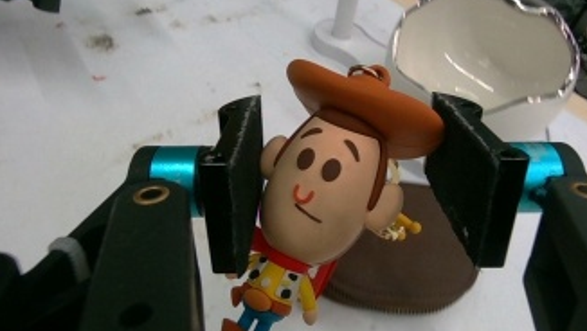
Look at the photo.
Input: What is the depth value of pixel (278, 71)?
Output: Looks like 14.7in.
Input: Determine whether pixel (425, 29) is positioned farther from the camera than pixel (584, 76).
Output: no
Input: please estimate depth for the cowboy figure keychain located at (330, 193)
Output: The cowboy figure keychain located at (330, 193) sits about 3.6in away.
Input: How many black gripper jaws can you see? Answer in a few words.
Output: Two black jaws.
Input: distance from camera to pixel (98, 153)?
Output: 11.5in from the camera.
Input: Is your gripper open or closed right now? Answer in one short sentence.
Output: My gripper is partly open, with its jaws on either side of a toy figure's head.
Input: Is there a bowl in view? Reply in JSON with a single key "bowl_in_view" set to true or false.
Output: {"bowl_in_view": true}
